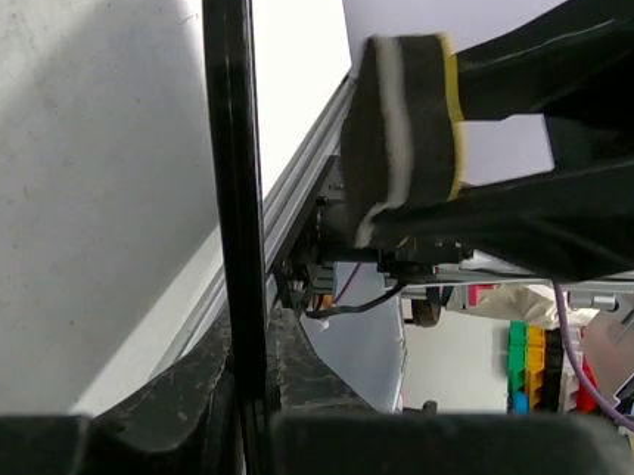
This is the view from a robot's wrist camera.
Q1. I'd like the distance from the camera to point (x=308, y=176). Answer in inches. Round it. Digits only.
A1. 22

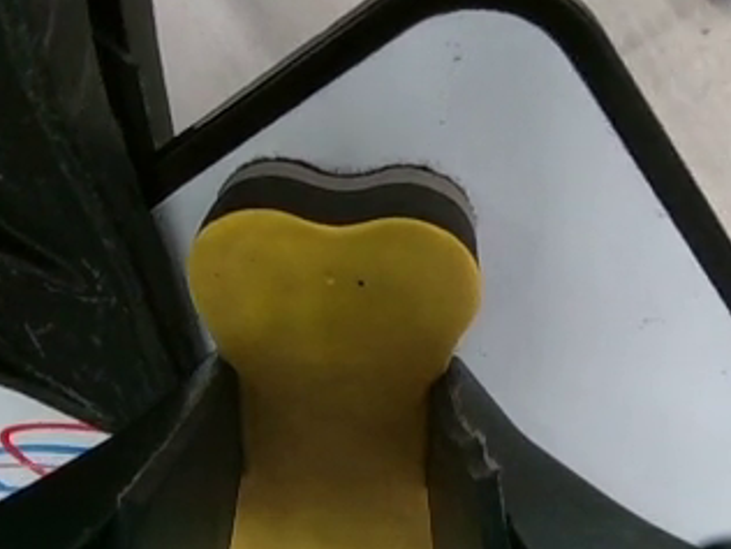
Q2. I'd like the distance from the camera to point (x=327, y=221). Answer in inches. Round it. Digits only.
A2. 5

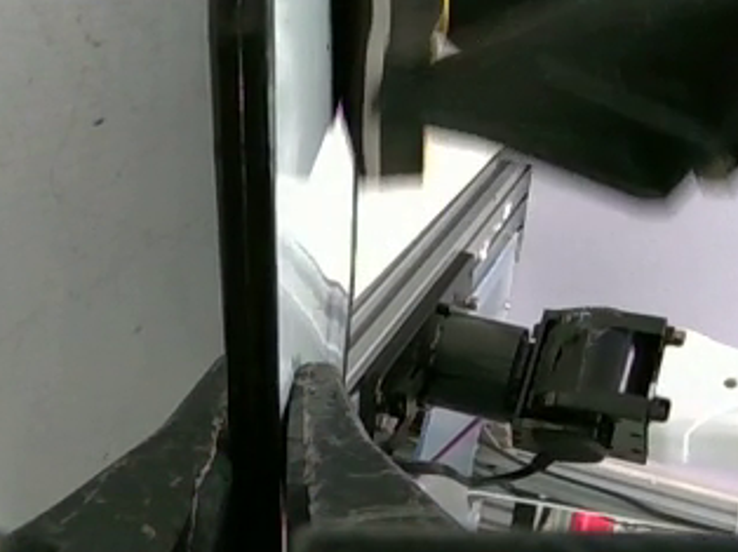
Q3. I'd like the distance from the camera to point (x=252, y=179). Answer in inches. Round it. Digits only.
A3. 3

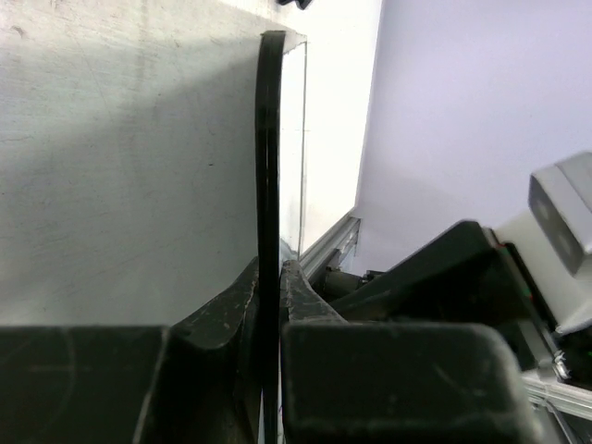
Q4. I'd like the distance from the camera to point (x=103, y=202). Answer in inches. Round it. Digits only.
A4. 6

